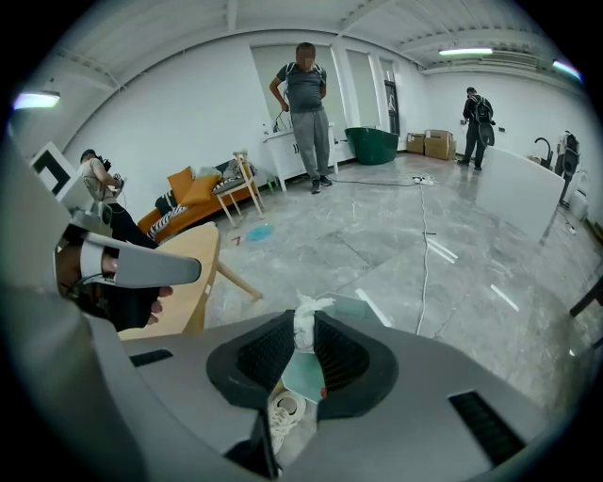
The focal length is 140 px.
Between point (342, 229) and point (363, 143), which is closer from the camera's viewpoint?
point (342, 229)

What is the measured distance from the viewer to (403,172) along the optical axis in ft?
5.509

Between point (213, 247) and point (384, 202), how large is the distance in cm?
128.8

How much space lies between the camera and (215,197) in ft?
4.792

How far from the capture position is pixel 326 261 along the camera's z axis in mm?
782

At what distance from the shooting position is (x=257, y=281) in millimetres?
774

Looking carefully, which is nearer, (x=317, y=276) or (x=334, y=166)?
(x=317, y=276)

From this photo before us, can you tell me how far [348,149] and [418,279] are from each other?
282.8 centimetres

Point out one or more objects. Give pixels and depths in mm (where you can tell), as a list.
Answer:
- bin [303, 378]
- orange sofa [197, 215]: 1482 mm
- tissue [303, 326]

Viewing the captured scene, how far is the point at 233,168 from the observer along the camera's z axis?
1774mm

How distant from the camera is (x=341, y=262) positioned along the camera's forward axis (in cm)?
75.1

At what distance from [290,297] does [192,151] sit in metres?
2.423

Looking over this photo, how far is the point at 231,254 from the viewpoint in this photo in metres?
1.043

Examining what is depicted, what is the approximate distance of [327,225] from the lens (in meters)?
1.048

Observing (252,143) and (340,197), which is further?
(252,143)

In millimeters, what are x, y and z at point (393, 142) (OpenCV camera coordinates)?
(1631, -1876, 2053)

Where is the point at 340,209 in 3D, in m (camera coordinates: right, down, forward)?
(0.307, -0.298, 1.193)

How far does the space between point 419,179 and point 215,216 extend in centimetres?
275.7
